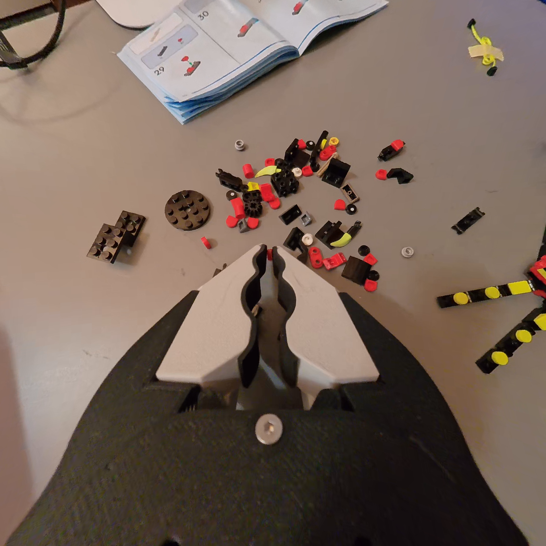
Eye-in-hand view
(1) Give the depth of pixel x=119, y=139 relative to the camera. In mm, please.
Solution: Looks like 186 millimetres.
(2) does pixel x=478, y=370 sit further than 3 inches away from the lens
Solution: yes
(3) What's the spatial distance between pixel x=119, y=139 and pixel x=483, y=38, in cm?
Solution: The distance is about 36.8 centimetres.
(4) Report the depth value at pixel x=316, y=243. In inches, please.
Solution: Pixel x=316, y=243 sits about 6.7 inches away.
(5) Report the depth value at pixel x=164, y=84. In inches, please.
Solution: About 7.7 inches from the camera.
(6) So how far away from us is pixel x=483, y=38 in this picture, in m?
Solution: I'd say 0.235 metres.
